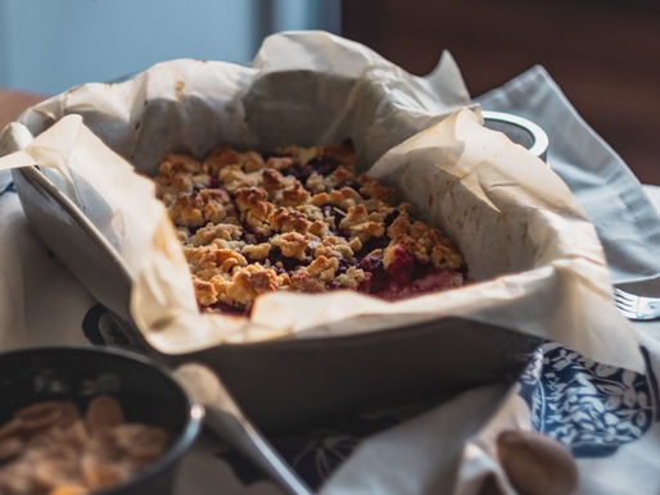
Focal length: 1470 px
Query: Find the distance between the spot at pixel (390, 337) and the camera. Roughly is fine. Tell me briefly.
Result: Around 72 centimeters.
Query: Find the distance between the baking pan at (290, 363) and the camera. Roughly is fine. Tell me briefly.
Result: Around 72 centimeters.
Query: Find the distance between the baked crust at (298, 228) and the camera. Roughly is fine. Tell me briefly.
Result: Around 93 centimeters.
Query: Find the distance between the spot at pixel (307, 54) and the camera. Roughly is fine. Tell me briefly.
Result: Around 105 centimeters.
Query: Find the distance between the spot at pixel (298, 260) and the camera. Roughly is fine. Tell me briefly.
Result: Around 90 centimeters.
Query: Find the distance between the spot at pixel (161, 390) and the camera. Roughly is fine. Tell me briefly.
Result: Around 67 centimeters.
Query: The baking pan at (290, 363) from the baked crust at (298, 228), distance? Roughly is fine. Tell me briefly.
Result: Just about 22 centimeters.
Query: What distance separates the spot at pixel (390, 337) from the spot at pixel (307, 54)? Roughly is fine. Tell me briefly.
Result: Approximately 38 centimeters.
